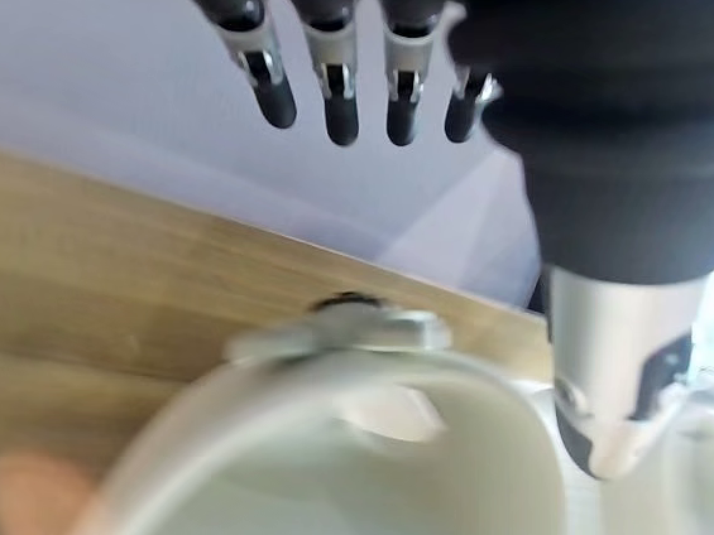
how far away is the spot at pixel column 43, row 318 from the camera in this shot 15.5 cm
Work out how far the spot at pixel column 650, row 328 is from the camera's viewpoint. 5.9 cm
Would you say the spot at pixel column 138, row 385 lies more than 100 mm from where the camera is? Yes
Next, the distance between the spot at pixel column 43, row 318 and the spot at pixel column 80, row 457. 6.1 cm
